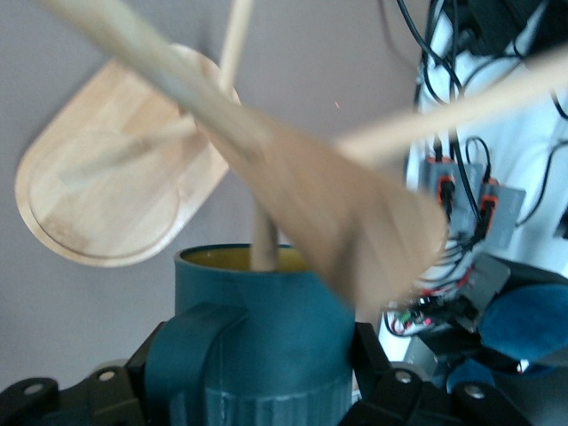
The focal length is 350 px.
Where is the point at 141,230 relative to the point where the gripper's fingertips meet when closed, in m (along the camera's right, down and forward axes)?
(-0.129, -0.050, 0.165)

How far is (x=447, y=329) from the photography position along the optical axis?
0.584 meters

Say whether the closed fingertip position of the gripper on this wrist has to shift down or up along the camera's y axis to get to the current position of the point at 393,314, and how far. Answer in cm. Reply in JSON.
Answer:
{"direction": "down", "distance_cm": 9.2}

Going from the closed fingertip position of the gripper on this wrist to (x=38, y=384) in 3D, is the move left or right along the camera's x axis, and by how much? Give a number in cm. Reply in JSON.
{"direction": "left", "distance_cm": 6.3}

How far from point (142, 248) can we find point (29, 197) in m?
0.102

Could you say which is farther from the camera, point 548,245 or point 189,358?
point 548,245

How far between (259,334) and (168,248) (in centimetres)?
27.4

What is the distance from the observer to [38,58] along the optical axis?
25.9 centimetres

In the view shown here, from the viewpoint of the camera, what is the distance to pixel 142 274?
1.176 ft

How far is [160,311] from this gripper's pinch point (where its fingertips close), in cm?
26.0

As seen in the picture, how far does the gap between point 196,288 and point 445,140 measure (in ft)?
1.323

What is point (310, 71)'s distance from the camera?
338 millimetres

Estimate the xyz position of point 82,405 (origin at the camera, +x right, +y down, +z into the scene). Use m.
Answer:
(-0.060, 0.056, 0.101)

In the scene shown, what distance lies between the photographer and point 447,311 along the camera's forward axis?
542 millimetres

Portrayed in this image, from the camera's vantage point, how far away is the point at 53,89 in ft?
0.884

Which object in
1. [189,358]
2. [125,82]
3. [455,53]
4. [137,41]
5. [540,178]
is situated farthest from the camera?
[540,178]

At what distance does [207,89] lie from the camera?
82 mm

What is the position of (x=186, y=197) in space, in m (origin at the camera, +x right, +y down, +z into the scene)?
(-0.097, -0.019, 0.334)

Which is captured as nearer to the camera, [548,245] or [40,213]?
[40,213]

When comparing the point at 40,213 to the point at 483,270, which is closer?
the point at 40,213

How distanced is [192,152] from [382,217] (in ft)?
0.921

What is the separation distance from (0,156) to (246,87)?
21.1 cm

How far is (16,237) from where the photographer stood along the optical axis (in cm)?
30.2

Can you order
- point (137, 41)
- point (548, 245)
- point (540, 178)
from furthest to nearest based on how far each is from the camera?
point (548, 245) > point (540, 178) > point (137, 41)

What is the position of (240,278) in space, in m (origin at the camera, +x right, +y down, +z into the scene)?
(-0.014, 0.019, 0.106)

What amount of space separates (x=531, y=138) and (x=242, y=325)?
0.562 metres

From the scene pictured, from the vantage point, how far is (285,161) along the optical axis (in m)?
0.080
